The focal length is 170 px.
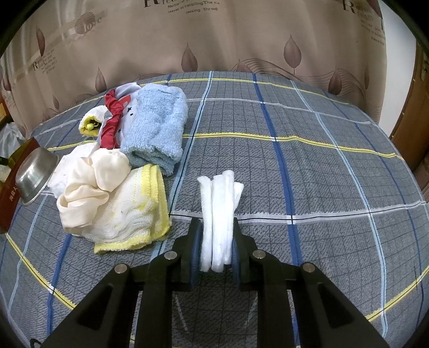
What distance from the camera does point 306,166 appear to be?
6.43 inches

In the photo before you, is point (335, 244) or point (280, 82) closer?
point (335, 244)

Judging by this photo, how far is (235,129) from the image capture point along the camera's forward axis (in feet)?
0.683

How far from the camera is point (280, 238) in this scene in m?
0.116

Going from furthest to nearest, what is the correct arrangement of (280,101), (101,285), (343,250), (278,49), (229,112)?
(278,49) → (280,101) → (229,112) → (343,250) → (101,285)

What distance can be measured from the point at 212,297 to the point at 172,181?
0.109 meters

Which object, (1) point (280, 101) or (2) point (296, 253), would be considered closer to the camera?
(2) point (296, 253)

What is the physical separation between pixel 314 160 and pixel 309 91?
0.931ft

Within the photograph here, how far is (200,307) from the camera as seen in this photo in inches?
3.37

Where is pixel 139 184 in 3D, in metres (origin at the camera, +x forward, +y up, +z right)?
(0.121, -0.002, -0.058)

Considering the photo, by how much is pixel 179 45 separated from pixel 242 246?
0.442 meters

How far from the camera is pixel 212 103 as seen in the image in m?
0.261

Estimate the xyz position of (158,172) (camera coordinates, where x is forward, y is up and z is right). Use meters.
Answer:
(0.142, 0.009, -0.050)

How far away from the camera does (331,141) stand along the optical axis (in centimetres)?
19.5

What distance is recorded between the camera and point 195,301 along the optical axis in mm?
89

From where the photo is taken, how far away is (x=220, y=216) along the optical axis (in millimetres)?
105

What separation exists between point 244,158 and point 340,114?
286 mm
